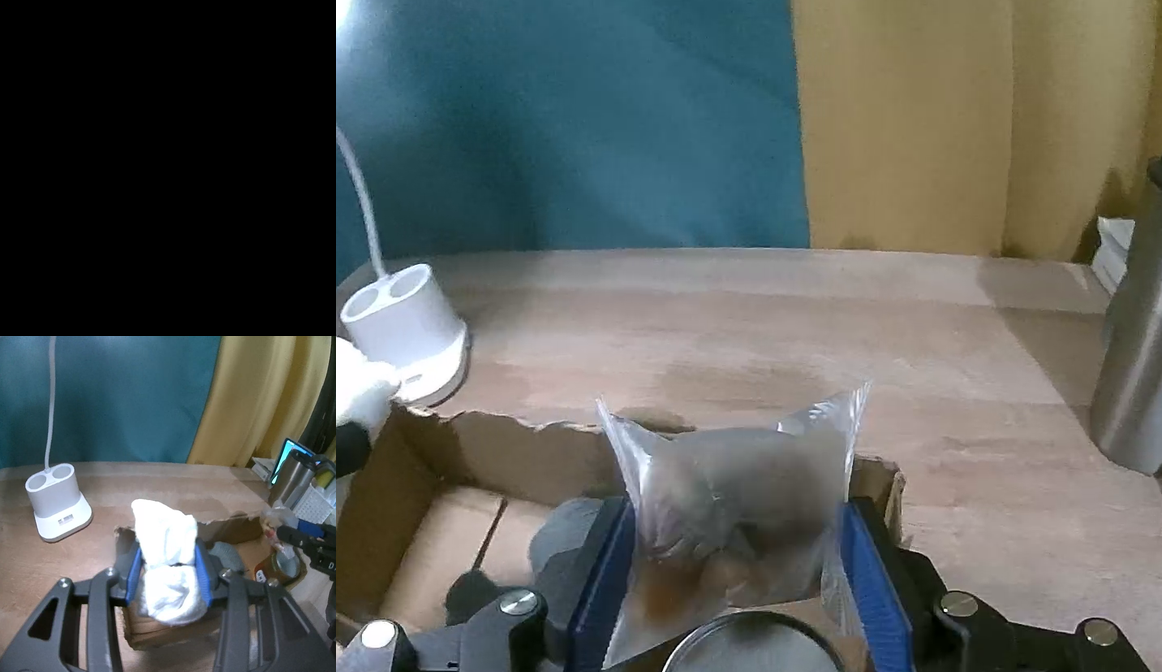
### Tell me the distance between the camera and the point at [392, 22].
Roughly 29.8 cm

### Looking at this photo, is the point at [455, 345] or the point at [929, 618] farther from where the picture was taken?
The point at [455, 345]

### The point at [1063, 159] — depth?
Roughly 31.7 cm

